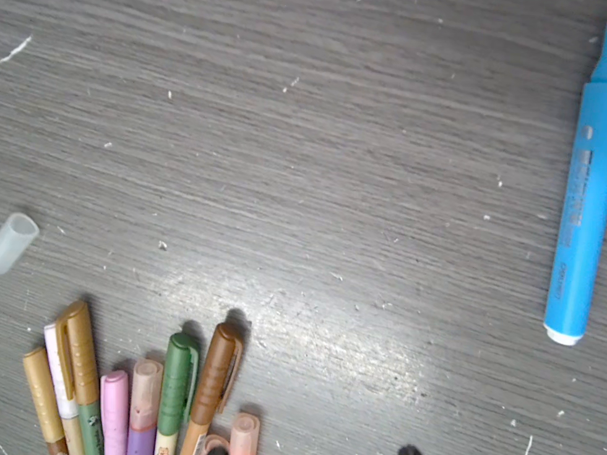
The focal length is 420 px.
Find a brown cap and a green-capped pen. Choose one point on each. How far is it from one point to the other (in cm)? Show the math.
Brown cap: at (34, 358), depth ≈ 24.9 cm
Green-capped pen: at (183, 348), depth ≈ 22.3 cm
Difference across the image ≈ 9.8 cm
Depth difference = 24.9 - 22.3 = 2.6 cm
Straight-line distance = √(difference across the image² + depth difference²) = √(9.8² + 2.6²) = 10.1 cm
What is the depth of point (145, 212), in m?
0.221
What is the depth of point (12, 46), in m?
0.215
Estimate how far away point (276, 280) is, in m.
0.214
